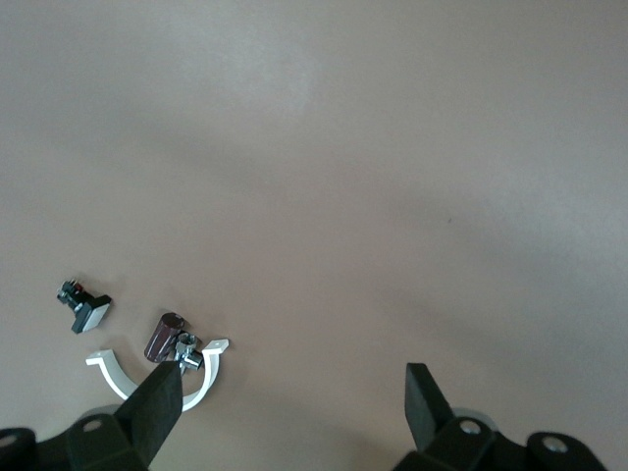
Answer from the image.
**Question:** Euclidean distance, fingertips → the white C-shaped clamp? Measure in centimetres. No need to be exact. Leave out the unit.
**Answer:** 45

